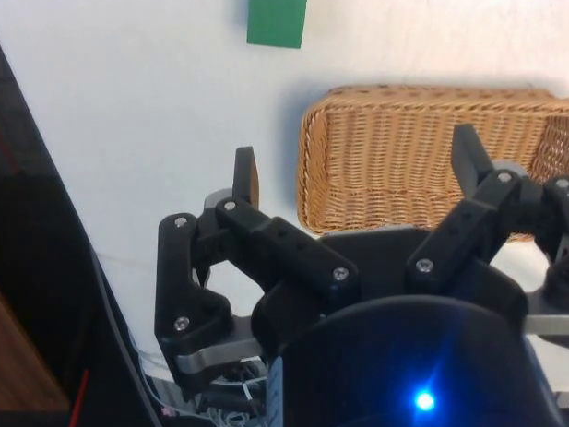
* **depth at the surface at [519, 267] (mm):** 781
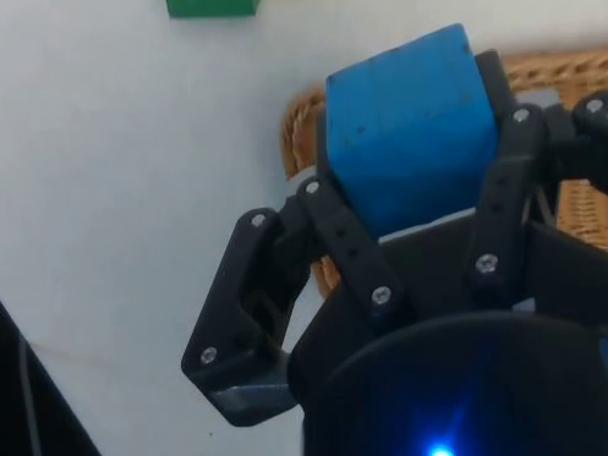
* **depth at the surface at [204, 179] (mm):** 550
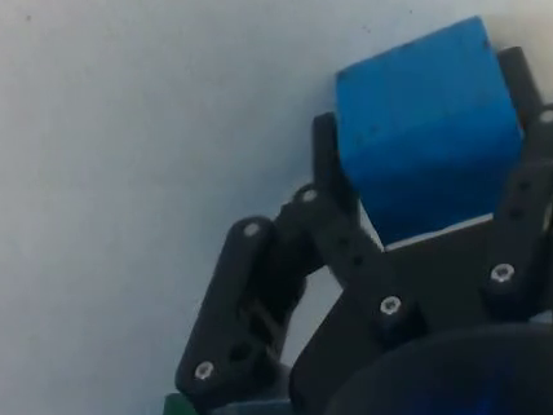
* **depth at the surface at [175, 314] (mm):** 330
